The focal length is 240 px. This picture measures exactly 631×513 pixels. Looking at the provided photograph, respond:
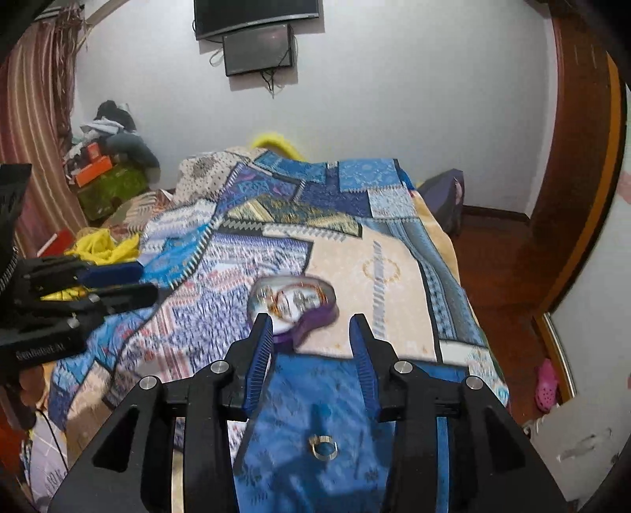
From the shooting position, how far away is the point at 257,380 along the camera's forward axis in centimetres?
8.1

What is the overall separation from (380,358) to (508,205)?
6.939 ft

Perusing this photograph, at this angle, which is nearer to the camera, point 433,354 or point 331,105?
point 433,354

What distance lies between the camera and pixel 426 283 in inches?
11.88

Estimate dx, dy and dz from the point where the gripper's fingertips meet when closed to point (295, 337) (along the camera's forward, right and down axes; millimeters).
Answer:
(105, -13, 40)

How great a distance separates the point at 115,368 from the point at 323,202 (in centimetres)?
61.5

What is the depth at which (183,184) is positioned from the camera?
67.4 cm

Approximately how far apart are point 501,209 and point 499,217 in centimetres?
8.0

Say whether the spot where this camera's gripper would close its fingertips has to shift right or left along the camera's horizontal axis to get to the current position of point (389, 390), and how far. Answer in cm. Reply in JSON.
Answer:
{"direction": "right", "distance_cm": 2.6}

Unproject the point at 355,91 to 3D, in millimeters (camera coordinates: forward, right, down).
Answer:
(1120, 269, -958)

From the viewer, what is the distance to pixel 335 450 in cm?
14.9

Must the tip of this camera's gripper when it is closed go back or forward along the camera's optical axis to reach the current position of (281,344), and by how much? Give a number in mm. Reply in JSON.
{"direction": "forward", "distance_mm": 100}

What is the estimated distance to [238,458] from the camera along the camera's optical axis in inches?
5.63

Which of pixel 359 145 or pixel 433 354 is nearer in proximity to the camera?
pixel 433 354

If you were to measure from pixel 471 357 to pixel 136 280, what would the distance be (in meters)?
0.34

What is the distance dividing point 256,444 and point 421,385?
0.17m

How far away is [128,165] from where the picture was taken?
1291mm

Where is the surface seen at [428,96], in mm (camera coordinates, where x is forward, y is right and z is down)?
(1059, 706, -962)

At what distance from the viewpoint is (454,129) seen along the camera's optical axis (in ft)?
3.78

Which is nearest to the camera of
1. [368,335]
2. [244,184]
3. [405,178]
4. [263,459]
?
[368,335]

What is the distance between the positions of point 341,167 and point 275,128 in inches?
30.66

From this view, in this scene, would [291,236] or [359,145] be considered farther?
[359,145]

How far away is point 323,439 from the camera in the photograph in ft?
0.52

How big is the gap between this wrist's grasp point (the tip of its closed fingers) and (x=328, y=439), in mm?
113

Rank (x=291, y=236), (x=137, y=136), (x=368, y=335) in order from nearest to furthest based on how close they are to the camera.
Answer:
(x=368, y=335) → (x=291, y=236) → (x=137, y=136)

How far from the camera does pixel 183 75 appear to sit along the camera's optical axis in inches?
42.14

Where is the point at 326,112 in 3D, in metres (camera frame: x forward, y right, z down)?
(1.225, 0.109, -0.860)
